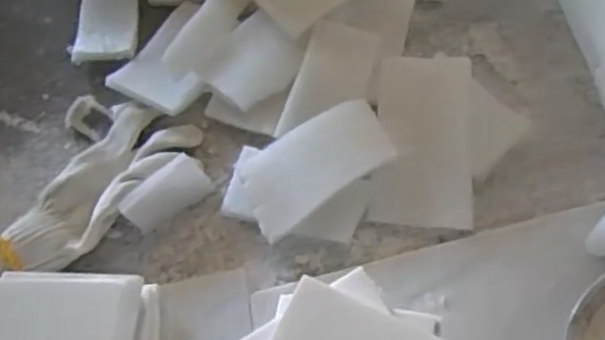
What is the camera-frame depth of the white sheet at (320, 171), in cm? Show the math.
Edge pixels: (251, 209), (377, 117)
Real size across the line of sight: about 12.8 cm
Size in the image = sqrt((377 - 251)^2 + (209 - 117)^2) = 156 px
Focal length: about 700 px
Depth = focal length * real size / size in the image = 700 * 12.8 / 156 = 57.4 cm
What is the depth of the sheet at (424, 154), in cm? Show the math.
Edge pixels: (438, 55), (426, 229)
Real size across the line of sight: about 14.6 cm
Size in the image = sqrt((438 - 426)^2 + (229 - 55)^2) = 174 px
Depth = focal length * real size / size in the image = 700 * 14.6 / 174 = 58.7 cm
